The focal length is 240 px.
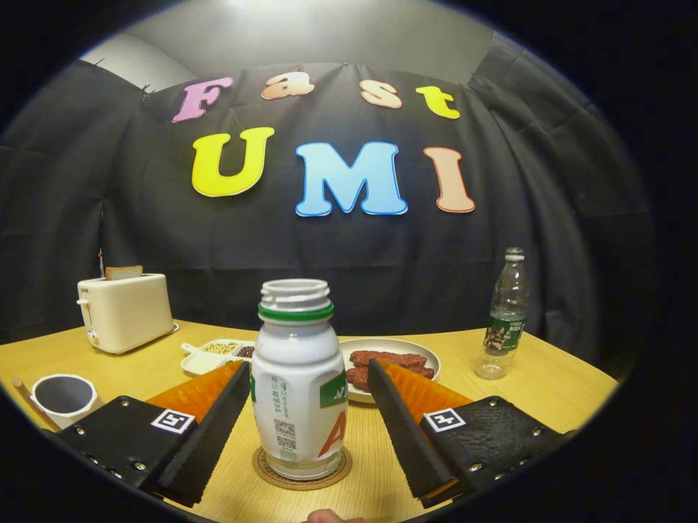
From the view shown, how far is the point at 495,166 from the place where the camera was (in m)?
0.65

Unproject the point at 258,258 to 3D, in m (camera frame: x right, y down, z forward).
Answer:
(-0.245, -0.009, 0.615)

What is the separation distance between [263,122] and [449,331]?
0.94 m

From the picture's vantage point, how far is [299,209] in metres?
0.62

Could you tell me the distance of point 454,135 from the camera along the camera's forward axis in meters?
0.64

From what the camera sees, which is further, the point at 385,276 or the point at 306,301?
the point at 385,276

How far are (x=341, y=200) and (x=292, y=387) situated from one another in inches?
22.97

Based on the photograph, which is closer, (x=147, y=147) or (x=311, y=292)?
(x=311, y=292)

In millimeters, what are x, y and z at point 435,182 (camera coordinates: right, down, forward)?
(262, -263, 636)

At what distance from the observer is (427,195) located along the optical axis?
2.085 feet

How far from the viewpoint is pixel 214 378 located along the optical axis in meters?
0.10

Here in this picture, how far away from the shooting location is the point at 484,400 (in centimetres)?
7.8

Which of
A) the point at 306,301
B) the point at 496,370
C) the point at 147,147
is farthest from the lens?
the point at 147,147

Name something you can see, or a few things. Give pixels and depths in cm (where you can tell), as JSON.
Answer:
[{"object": "white cup", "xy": [63, 396]}, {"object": "small white divided dish", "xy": [214, 354], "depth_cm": 32.3}, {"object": "round cork coaster", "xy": [342, 466]}, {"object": "clear water bottle", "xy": [504, 315]}, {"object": "white juice bottle", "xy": [297, 341], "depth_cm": 10.6}, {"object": "cream toaster", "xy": [125, 311], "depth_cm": 29.3}]

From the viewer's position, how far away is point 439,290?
647mm

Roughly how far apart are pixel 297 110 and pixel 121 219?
31.33 inches

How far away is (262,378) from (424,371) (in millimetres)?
275

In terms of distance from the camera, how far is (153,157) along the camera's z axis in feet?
1.93
